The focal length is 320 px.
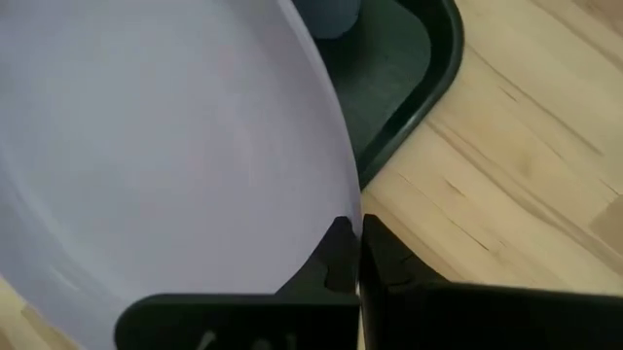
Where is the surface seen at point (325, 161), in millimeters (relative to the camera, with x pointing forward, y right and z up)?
(118, 4, 6)

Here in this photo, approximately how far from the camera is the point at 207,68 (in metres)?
0.13

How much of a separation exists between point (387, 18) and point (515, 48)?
11.2 cm

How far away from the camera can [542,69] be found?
0.864ft

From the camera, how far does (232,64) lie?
130 mm

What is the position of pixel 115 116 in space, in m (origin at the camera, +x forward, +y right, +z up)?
(0.156, -0.100, 0.031)

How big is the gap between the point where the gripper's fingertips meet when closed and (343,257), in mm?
35

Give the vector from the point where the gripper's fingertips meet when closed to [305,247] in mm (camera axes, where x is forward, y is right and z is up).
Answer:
(24, -15, -11)

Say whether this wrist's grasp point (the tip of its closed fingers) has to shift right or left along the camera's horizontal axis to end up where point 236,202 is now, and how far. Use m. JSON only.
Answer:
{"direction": "left", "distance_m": 0.048}

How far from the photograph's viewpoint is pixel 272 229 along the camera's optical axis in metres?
0.14

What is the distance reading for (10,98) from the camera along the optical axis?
0.16m

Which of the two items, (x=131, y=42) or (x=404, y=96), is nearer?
(x=131, y=42)

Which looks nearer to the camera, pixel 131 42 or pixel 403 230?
pixel 131 42

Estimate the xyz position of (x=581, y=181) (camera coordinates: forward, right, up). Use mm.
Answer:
(255, 218, -3)

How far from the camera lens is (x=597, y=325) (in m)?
0.04

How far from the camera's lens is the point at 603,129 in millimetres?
254

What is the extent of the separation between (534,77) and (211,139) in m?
0.27

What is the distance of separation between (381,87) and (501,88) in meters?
0.10

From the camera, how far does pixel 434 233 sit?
275mm

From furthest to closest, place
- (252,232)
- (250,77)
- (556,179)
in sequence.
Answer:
1. (556,179)
2. (252,232)
3. (250,77)

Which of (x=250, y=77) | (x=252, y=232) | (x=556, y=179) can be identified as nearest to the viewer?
(x=250, y=77)

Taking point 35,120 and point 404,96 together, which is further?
point 404,96

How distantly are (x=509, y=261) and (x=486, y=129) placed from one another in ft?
0.37

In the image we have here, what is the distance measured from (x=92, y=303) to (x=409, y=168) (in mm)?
251

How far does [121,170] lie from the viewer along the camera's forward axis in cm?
16.8

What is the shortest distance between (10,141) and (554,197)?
1.232 ft

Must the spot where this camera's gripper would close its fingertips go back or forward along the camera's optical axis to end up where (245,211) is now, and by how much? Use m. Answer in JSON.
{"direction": "forward", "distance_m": 0.040}
